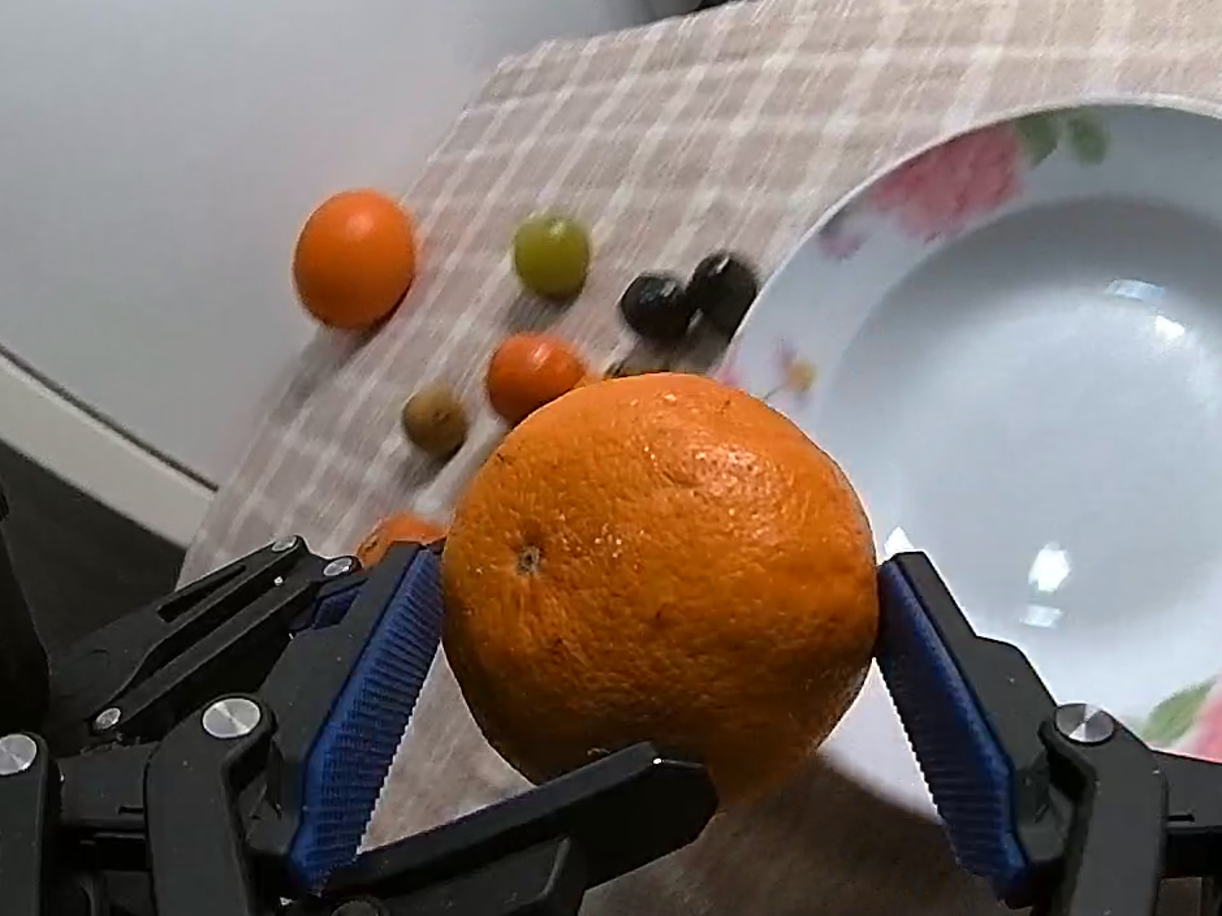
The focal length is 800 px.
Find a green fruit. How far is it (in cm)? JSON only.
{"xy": [552, 247], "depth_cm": 31.5}
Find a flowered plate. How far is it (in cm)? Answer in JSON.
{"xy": [1115, 359], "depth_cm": 17.1}
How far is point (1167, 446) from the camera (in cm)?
15.2
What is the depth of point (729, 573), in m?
0.098
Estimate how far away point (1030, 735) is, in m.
0.071
